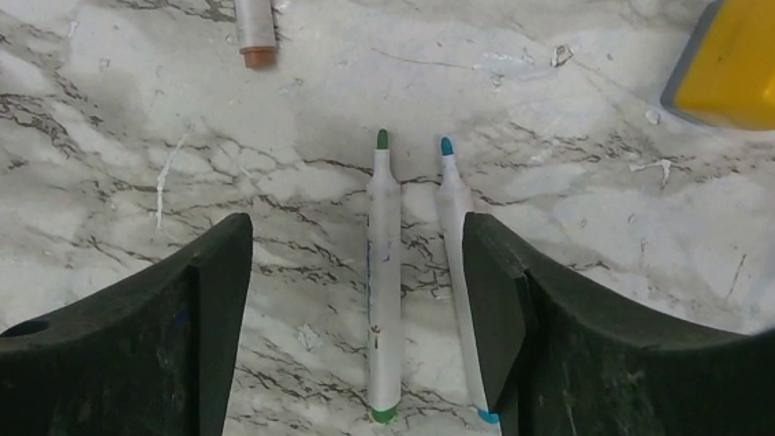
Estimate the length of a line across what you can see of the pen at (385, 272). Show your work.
Physical span ≈ 11.2 cm
Edge pixels: (385, 130), (385, 423)
Span in pixels = 423 − 130 = 293 px
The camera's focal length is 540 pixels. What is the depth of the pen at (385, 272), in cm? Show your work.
Depth = focal length × physical span ÷ span in pixels = 540 × 11.2 ÷ 293 = 20.6 cm
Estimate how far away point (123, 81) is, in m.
0.200
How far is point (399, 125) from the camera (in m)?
0.201
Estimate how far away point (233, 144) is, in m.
0.203
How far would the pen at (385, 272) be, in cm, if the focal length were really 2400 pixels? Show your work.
Depth = focal length × physical span ÷ span in pixels = 2400 × 11.2 ÷ 293 = 91.7 cm
